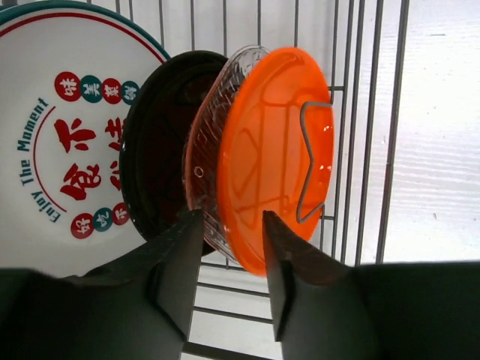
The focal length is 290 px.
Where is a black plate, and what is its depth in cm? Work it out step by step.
Location: (170, 97)
Edge pixels: (138, 230), (186, 52)
Size in the image = √((186 − 138)² + (230 − 52)²) = 184 px
True size ≈ 11.4 cm
Depth = focal length × true size ÷ size in the image = 290 × 11.4 ÷ 184 = 18.0 cm
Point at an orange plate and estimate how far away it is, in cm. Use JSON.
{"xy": [264, 160], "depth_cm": 16.7}
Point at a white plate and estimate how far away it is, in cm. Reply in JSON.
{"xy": [76, 61], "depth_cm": 18.5}
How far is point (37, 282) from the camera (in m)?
0.036
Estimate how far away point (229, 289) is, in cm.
32.3
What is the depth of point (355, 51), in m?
0.244
